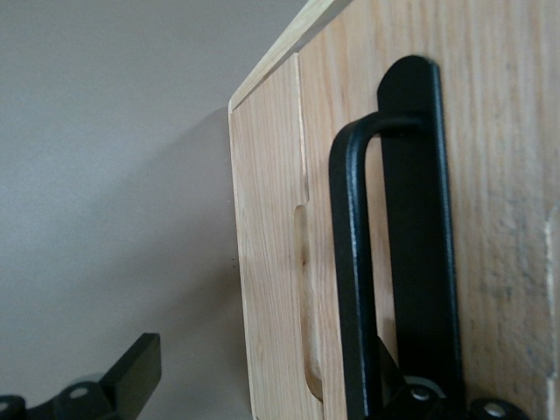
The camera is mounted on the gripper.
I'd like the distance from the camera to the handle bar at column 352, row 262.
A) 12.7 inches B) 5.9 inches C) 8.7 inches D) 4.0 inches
D
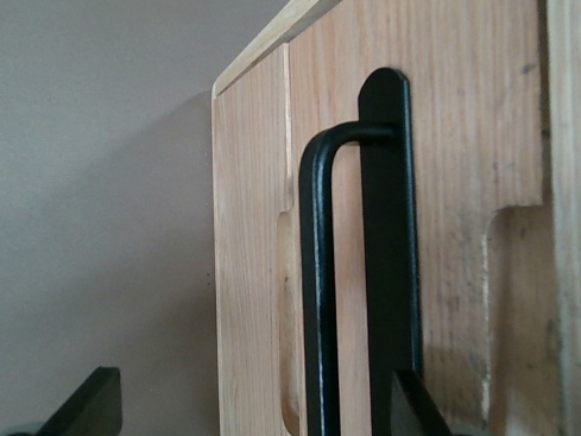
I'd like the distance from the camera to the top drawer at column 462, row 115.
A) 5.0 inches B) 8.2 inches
A
